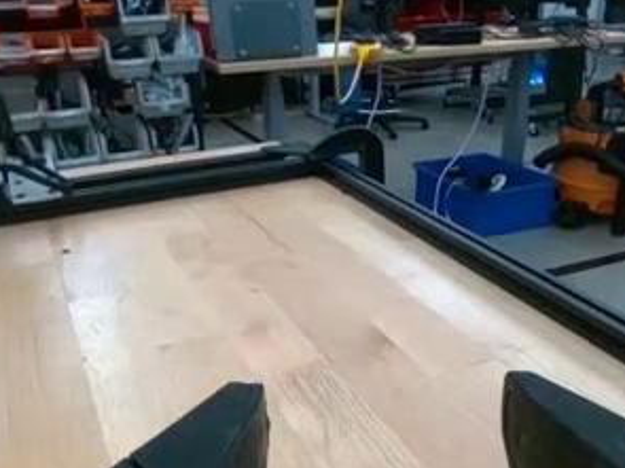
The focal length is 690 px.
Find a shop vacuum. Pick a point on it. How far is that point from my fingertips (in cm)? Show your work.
Where the fingertips would meet: pixel (387, 397), depth ≈ 10.9 cm
Shop vacuum: pixel (606, 159), depth ≈ 263.8 cm
Forward = object depth − fingertip depth = 263.8 − 10.9 = 252.9 cm
Right of the fingertips ≈ 109.2 cm
Down from the fingertips ≈ -48.4 cm
Straight-line distance = √(forward² + right² + down²) = √(252.9² + 109.2² + (-48.4)²) = 279.7 cm
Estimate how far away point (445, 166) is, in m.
2.972
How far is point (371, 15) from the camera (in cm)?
272.8
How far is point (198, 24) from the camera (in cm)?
231.3
